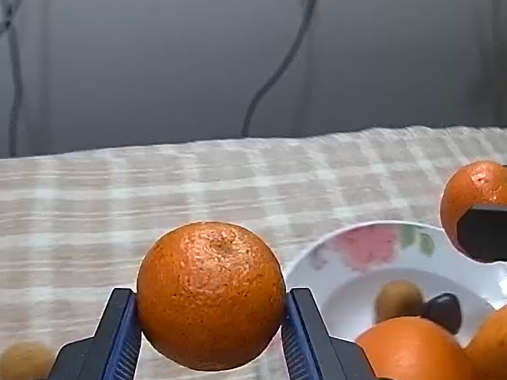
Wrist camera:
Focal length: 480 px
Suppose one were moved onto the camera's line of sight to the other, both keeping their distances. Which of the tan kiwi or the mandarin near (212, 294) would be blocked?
The tan kiwi.
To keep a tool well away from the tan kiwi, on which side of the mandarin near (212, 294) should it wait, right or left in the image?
Right.
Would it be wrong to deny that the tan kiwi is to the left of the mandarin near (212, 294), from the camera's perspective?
Yes.
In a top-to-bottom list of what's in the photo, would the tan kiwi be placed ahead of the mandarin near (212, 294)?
No.
